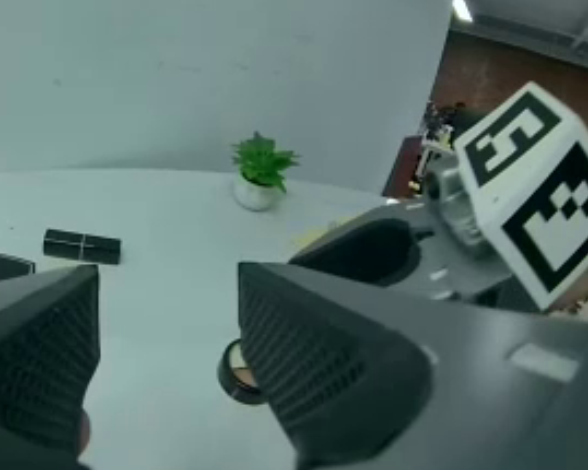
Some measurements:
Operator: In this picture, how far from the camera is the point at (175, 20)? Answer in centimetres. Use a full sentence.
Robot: Seen from the camera, the point at (175, 20) lies at a depth of 38 cm.
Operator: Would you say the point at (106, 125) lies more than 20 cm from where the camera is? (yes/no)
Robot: yes
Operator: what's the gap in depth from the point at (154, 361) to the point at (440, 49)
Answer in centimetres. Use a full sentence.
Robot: The camera's distance to the point at (440, 49) is greater than its distance to the point at (154, 361) by 145 cm.
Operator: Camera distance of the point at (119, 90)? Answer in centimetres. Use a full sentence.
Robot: The depth of the point at (119, 90) is 37 cm.
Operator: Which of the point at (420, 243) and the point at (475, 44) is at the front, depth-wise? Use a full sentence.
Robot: Between the point at (475, 44) and the point at (420, 243), the nearer to the camera turns out to be the point at (420, 243).
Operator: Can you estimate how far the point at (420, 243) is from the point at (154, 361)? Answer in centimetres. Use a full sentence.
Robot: The direct distance between the point at (154, 361) and the point at (420, 243) works out to 20 cm.
